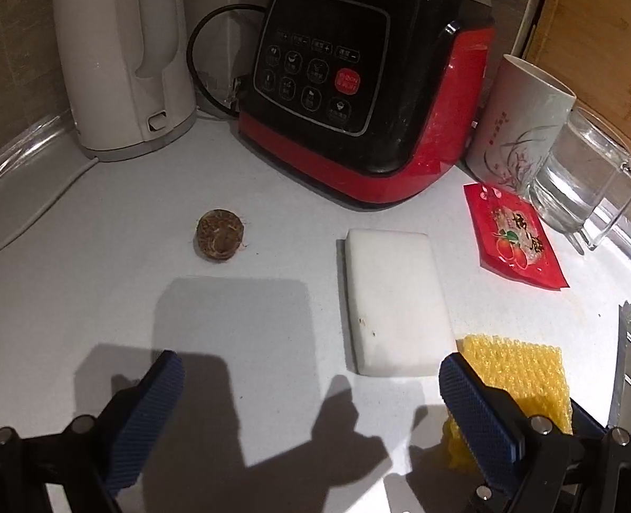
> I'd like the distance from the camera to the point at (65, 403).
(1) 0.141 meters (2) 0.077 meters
1
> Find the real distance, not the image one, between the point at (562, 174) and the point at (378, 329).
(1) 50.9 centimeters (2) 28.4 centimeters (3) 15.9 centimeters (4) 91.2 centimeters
2
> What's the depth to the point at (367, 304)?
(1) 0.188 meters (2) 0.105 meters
1
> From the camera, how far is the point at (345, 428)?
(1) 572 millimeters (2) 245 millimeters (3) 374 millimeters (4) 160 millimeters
4
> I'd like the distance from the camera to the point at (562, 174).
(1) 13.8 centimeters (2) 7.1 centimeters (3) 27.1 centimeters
3
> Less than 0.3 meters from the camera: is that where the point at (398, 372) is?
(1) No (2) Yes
2
